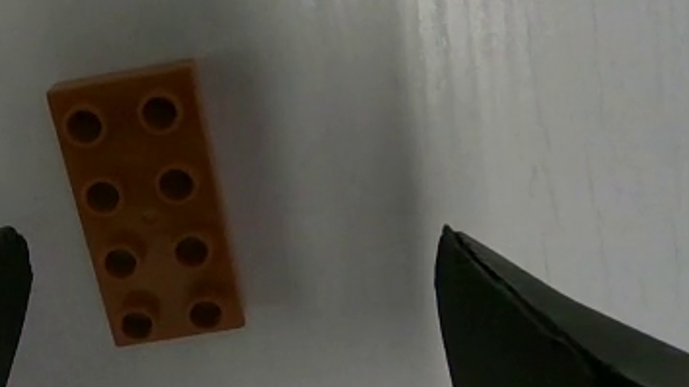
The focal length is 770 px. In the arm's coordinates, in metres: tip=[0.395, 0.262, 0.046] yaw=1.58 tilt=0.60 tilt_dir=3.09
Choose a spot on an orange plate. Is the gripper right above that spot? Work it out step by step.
Orange plate: pixel (131, 129)
Where the gripper would land: (231, 209)
Gap right in the picture ≈ -0.021 m
Gap up in the picture ≈ 0.018 m
Picture right, in the arm's axes = (cos(yaw), sin(yaw)) = (cos(1.58), sin(1.58)) = (-0.009, 1.000)
Picture up, in the arm's axes = (-sin(yaw), cos(yaw)) = (-1.000, -0.009)
Move = gap right × picture right + gap up × picture up = -0.021 × (-0.009, 1.000) + 0.018 × (-1.000, -0.009) = (-0.018, -0.021) m
Goal = tip + move = (0.395, 0.262) + (-0.018, -0.021) = (0.377, 0.241) m
Distance to move = √((-0.018)² + (-0.021)²) = 0.028 m
Lined up (within 0.02 m)? 0.028 ≥ 0.02, so no
